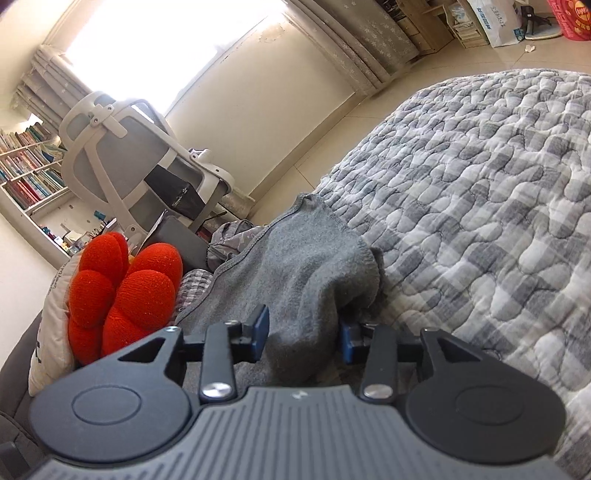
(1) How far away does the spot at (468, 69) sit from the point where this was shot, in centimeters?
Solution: 107.1 cm.
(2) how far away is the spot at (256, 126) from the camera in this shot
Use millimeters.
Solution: 2025 mm.
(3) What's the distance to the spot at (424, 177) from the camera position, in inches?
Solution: 7.5 in.
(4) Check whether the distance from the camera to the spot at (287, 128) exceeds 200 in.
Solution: No.
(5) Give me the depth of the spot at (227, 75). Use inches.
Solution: 71.0 in.
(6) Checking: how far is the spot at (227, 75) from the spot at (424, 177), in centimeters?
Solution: 215.4 cm.
